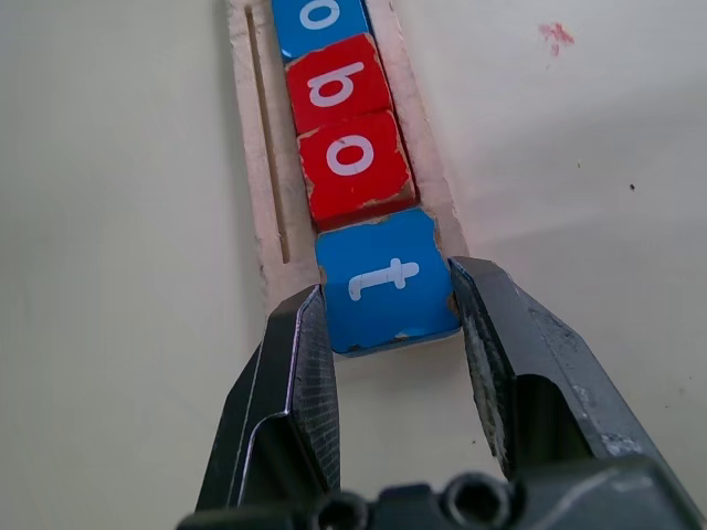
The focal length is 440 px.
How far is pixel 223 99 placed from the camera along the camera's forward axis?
15.3 centimetres

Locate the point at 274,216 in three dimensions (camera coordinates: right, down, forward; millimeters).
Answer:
(-21, -15, 131)

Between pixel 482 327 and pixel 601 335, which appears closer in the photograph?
pixel 482 327

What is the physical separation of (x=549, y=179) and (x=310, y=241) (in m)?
0.073

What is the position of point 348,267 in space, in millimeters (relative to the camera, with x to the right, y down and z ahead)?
(1, 0, 105)

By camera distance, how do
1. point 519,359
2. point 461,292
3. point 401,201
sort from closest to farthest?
point 519,359
point 461,292
point 401,201

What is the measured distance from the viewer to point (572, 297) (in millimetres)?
117

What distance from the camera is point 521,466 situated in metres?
0.066

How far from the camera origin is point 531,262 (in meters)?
0.122

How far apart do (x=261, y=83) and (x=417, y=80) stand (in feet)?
0.174

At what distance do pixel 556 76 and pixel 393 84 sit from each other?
53mm

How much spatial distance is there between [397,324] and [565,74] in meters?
0.103

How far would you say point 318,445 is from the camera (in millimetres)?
70

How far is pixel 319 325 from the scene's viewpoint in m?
0.094

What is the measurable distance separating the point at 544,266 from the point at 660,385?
1.56 inches

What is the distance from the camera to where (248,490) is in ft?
0.184

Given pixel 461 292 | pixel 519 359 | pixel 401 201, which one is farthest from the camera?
pixel 401 201

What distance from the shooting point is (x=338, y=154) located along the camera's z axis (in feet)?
0.427

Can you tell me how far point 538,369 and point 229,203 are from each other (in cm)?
10.7

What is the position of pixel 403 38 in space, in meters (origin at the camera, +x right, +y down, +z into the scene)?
(0.020, -0.080, 0.152)

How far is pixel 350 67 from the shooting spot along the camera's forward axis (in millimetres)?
137

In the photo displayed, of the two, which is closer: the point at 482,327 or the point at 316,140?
the point at 482,327

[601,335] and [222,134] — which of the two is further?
[222,134]
